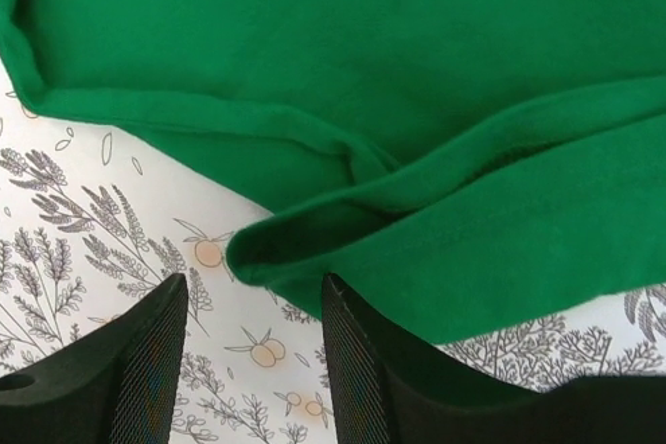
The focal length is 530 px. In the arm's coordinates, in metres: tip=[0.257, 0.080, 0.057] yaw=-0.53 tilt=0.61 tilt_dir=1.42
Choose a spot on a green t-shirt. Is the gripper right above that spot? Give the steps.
Green t-shirt: pixel (437, 76)
Spot straight below the gripper: (271, 256)
Gap right in the picture ≈ 0.046 m
Gap up in the picture ≈ 0.056 m
Picture right, in the arm's axes = (cos(yaw), sin(yaw)) = (cos(-0.53), sin(-0.53)) = (0.863, -0.506)
Picture up, in the arm's axes = (-sin(yaw), cos(yaw)) = (0.506, 0.863)
Move = gap right × picture right + gap up × picture up = 0.046 × (0.863, -0.506) + 0.056 × (0.506, 0.863) = (0.068, 0.025) m
New position = tip + move = (0.257, 0.080) + (0.068, 0.025) = (0.325, 0.105) m
Length of the move = √(0.068² + 0.025²) = 0.072 m
Lined up (within 0.02 m)? 0.072 ≥ 0.02, so no
